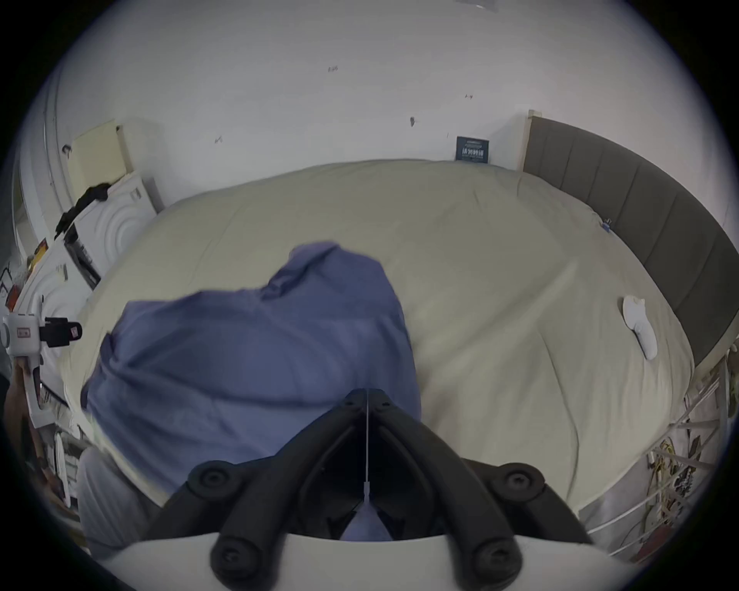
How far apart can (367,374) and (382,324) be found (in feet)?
0.202

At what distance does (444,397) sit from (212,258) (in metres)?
0.498

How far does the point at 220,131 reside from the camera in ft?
2.380

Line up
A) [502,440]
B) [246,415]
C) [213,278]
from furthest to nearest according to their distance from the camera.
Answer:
[213,278]
[246,415]
[502,440]

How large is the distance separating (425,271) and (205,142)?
130.5 cm

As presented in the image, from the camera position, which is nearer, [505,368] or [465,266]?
[505,368]

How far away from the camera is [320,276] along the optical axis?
300 millimetres

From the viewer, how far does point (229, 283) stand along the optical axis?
13.07 inches

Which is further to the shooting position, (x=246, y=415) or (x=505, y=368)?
(x=505, y=368)

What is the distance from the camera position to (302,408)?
0.192m

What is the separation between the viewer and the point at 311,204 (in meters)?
0.520

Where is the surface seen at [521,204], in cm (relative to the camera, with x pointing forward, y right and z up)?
(47.3, 41.8, 25.1)

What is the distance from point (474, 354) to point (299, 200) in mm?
565

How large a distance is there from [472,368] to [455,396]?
0.038m

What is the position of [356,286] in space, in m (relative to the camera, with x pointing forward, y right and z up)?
(0.291, -0.018, 0.012)

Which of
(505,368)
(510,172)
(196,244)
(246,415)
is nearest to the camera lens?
(246,415)

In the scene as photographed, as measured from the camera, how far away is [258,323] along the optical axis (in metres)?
0.261

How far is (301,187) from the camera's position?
0.637 meters

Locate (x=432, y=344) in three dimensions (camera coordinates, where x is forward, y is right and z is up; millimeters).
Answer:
(239, 71, -56)

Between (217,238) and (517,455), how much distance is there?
68.7cm

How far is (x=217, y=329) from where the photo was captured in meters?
0.257

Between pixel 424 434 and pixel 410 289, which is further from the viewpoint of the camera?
pixel 410 289

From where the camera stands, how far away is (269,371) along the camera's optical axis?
0.219 m
